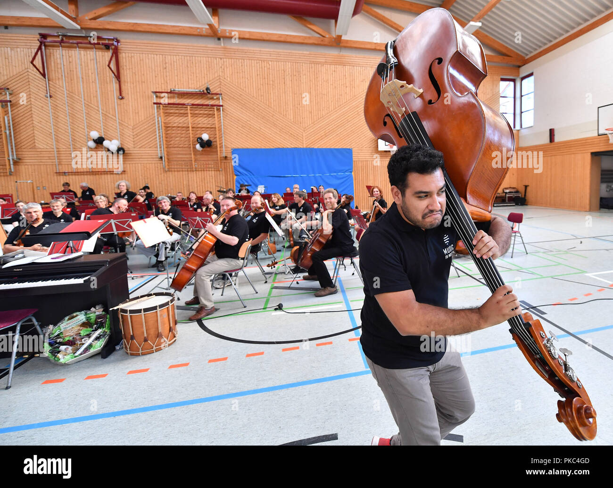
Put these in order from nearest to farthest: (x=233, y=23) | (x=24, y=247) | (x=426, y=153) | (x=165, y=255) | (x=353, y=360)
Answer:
(x=426, y=153)
(x=353, y=360)
(x=24, y=247)
(x=165, y=255)
(x=233, y=23)

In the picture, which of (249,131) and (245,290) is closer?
(245,290)

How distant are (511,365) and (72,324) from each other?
167 inches

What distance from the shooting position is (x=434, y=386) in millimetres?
1586

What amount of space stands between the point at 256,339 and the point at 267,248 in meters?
4.95

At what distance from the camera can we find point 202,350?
350cm

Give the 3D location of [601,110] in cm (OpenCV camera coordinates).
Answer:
(1247, -566, 1380)

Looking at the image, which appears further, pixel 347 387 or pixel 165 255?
pixel 165 255

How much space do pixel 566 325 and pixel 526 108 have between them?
19784 millimetres

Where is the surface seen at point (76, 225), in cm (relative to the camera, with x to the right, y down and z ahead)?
(-302, -25, 428)

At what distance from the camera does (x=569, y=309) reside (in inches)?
157

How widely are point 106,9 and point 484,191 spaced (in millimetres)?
16796

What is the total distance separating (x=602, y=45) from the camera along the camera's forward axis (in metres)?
13.5

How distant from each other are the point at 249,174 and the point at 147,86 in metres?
5.36

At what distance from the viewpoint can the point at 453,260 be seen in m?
7.11

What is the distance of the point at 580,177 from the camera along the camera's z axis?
15172mm

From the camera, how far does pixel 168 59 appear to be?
13.5m

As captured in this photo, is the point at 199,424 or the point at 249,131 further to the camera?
the point at 249,131

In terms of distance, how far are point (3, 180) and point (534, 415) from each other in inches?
683

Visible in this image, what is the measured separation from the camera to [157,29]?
519 inches

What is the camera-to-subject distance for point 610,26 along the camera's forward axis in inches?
513

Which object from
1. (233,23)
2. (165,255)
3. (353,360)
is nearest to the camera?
(353,360)

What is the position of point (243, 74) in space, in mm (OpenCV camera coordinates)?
(-2753, -7423, 14266)
